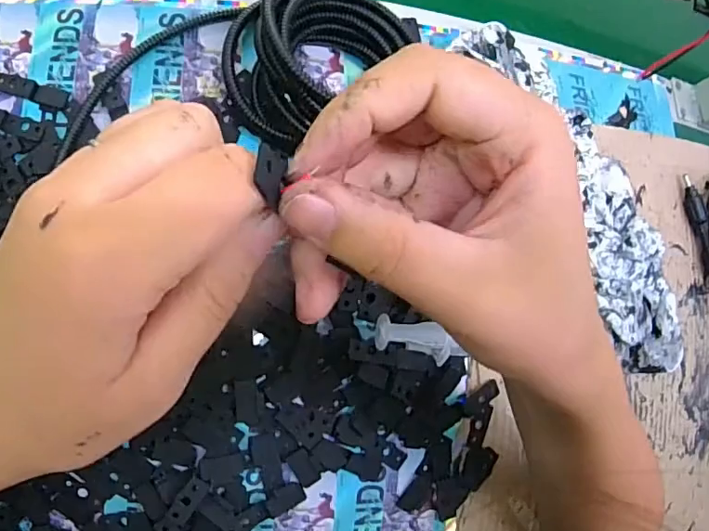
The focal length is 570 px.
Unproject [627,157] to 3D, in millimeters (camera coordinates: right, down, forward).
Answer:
(223, -77, 415)

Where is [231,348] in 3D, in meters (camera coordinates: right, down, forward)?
(-0.066, 0.046, 0.306)

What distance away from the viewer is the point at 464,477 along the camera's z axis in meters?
0.344

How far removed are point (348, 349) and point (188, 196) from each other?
0.215 metres

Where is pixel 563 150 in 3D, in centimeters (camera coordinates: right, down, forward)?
(6.1, -3.0, 15.2)

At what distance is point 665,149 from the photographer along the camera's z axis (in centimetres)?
42.8

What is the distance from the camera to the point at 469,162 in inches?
6.35

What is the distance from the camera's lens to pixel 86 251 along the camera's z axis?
11.2 cm

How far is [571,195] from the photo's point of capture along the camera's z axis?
156mm

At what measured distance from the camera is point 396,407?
33.5 centimetres

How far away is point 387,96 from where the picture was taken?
0.138 m

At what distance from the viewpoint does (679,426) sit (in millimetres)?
399

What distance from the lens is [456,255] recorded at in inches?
5.77

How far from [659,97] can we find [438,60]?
0.410m

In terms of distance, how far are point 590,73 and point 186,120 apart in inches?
15.04
